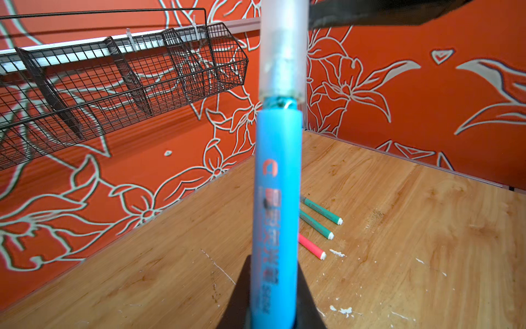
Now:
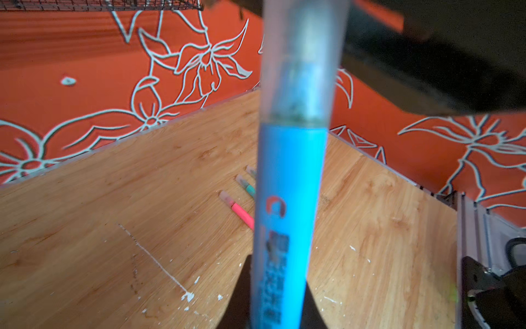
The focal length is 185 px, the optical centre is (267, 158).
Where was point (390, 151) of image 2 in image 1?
[452, 154]
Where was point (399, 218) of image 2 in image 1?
[480, 225]
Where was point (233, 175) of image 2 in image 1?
hidden
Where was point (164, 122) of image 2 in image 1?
[226, 170]
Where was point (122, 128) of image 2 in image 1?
[198, 180]
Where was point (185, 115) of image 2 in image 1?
[241, 162]
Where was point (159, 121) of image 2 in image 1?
[222, 170]
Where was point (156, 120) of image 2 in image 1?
[220, 170]
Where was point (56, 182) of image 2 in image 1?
[162, 223]
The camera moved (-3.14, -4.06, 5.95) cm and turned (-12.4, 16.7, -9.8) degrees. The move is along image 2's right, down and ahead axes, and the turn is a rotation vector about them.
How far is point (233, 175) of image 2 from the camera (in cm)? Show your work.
Match in image 1: hidden, so can't triangulate
Depth ≈ 43.4 cm
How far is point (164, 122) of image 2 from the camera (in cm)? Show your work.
Match in image 1: (226, 170)
Lens distortion: small
Without the rotation = (226, 170) rotated by (12.4, -16.7, 9.8) degrees = (165, 115)
Shift in y = 115 − 122 = -7 px, too small to triangulate
Depth ≈ 53.7 cm
